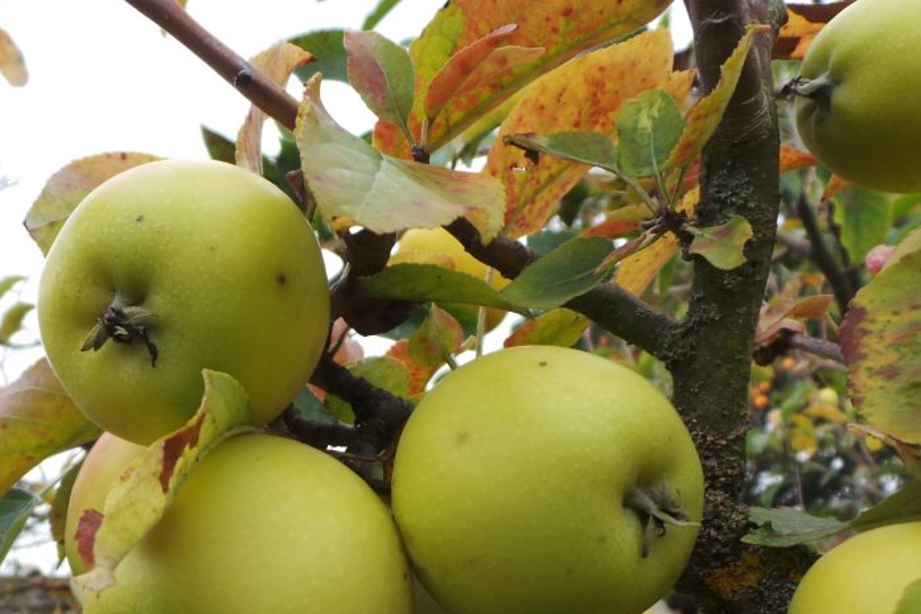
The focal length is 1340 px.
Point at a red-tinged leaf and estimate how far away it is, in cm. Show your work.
Position in the image: (163, 477)
Edge pixels: (75, 597), (235, 380)
Size in the image = sqrt((235 - 75)**2 + (597 - 380)**2) = 270 px
Physical size ~ 5.3 cm
Depth = focal length * physical size / size in the image = 1340 * 5.3 / 270 = 26.3 cm
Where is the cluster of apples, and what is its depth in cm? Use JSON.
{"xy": [309, 534], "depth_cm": 28.6}
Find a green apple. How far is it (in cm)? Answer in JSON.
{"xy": [254, 609], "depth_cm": 28.1}
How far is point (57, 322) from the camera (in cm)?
30.6
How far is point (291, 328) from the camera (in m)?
0.295
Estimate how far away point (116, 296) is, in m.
0.296
